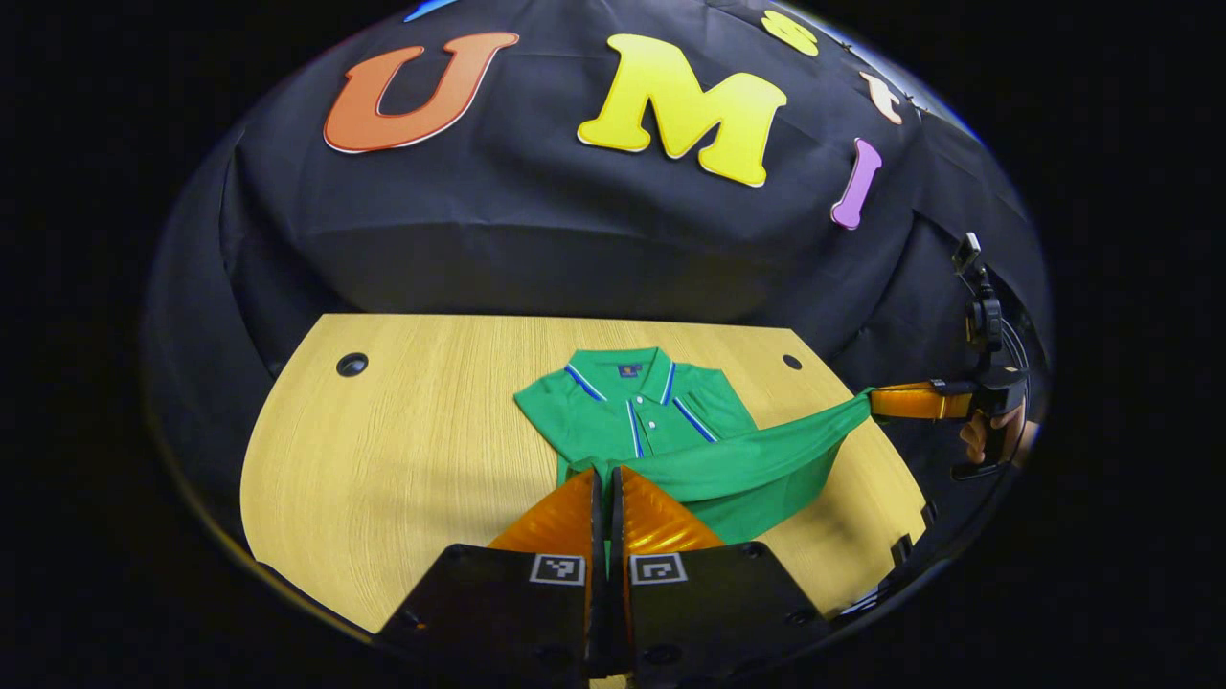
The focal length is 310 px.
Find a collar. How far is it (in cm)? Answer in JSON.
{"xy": [589, 366], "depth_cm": 42.9}
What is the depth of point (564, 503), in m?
0.11
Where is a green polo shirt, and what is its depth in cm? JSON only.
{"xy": [636, 410], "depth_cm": 38.6}
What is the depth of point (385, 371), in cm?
33.4
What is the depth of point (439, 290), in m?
0.43
